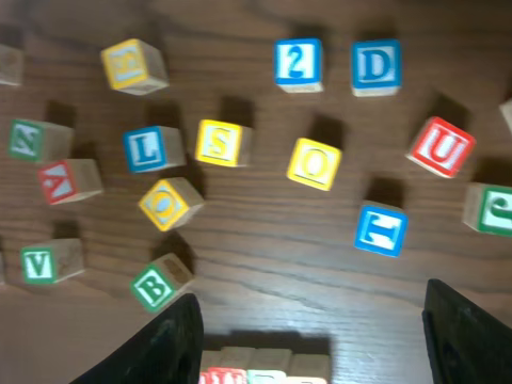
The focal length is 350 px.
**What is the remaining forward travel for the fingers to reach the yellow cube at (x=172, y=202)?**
around 15.6 cm

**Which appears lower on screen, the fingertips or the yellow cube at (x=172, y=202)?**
the fingertips

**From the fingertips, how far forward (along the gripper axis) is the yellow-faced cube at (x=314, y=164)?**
around 15.1 cm

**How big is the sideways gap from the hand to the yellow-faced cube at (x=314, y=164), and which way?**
right 0.7 cm

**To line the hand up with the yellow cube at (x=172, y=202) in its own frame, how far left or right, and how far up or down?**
left 9.8 cm, then down 4.3 cm

